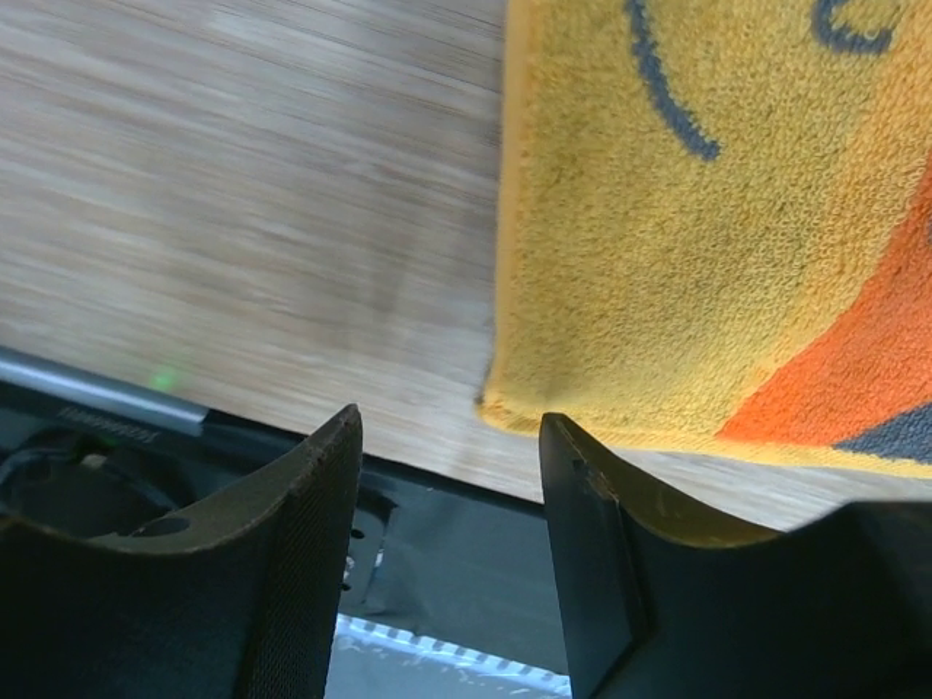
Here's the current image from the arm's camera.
Query: Is the closest approach of the TCP's axis to the small soft orange towel at pixel 717,203 within 5 cm?
Result: nope
Query: how far ahead along the gripper direction is the small soft orange towel at pixel 717,203
A rough figure will do.
Result: around 2 cm
